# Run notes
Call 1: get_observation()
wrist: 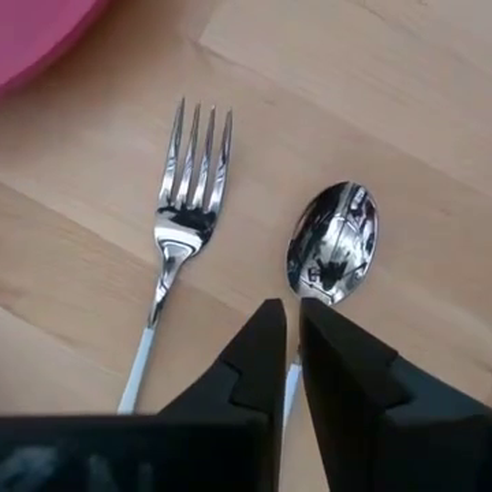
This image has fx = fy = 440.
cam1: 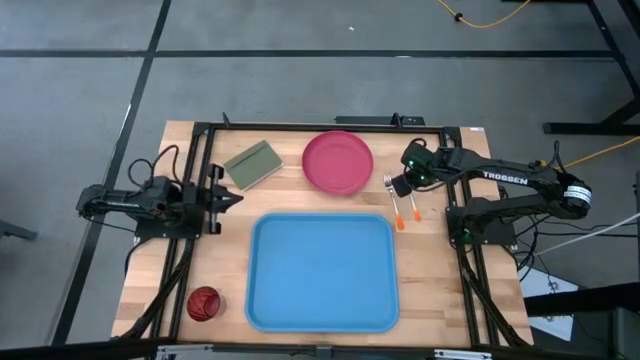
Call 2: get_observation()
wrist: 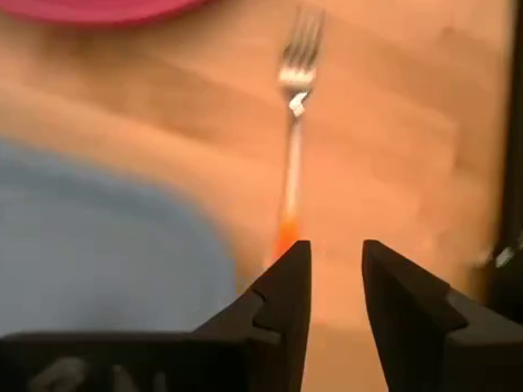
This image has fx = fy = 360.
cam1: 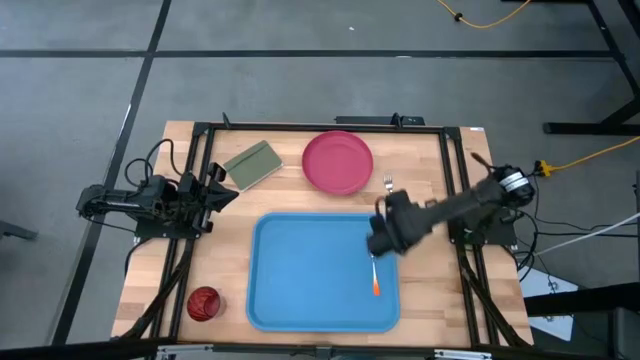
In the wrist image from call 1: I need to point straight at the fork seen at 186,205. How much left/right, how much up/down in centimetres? 3.9 cm to the left, then 0.7 cm up.
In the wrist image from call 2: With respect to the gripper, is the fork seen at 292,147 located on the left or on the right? Left.
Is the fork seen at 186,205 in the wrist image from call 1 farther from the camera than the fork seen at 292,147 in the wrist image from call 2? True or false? False.
